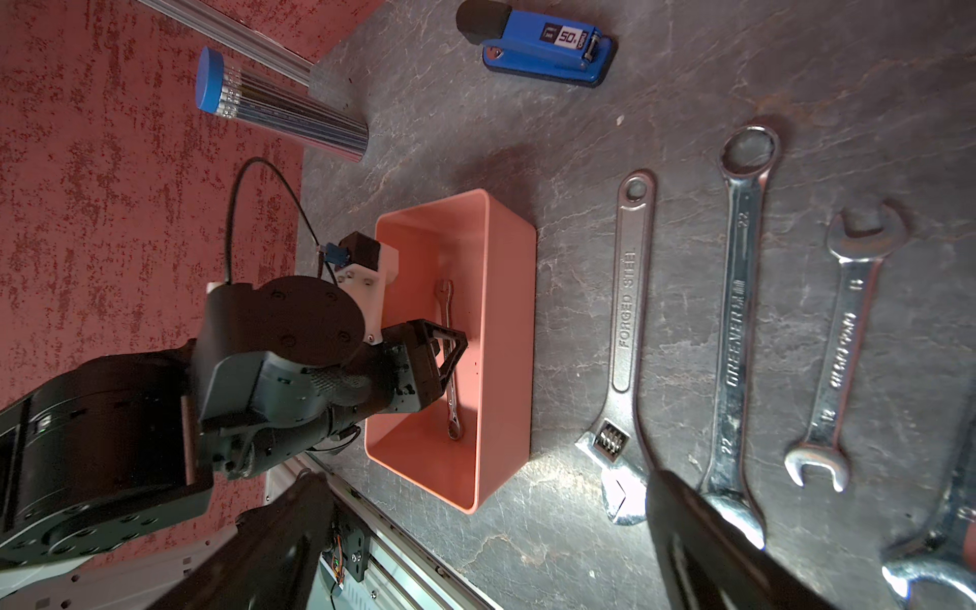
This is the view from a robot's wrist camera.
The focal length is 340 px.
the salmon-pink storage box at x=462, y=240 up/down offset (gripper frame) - 2.9 centimeters down
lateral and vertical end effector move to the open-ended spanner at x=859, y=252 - 20.9 centimeters to the right / 2.5 centimeters up
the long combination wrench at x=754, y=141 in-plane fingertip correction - 17.7 centimeters to the right / 7.5 centimeters up
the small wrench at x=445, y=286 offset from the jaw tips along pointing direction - 30.5 centimeters
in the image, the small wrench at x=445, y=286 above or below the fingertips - above
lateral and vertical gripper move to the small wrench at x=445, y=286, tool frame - 4.5 centimeters to the left / 7.9 centimeters down
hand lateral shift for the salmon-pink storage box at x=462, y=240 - 2.4 centimeters to the left
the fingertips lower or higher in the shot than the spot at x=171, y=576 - higher
